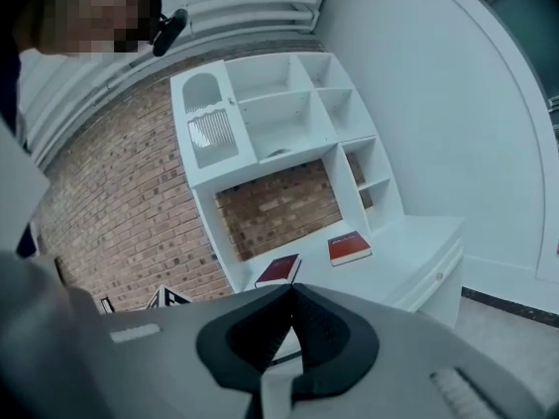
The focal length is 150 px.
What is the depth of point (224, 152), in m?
0.568
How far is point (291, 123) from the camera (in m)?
0.876
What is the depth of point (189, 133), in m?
0.526
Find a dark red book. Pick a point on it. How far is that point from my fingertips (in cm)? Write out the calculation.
Where the fingertips would meet: at (284, 280), depth ≈ 10.7 cm
Dark red book: at (349, 247), depth ≈ 62.0 cm
Forward = object depth - fingertip depth = 62.0 - 10.7 = 51.3 cm
Right of the fingertips ≈ 24.8 cm
Down from the fingertips ≈ 10.9 cm
Total distance = sqrt(forward^2 + right^2 + down^2) = sqrt(51.3^2 + 24.8^2 + 10.9^2) = 58.0 cm
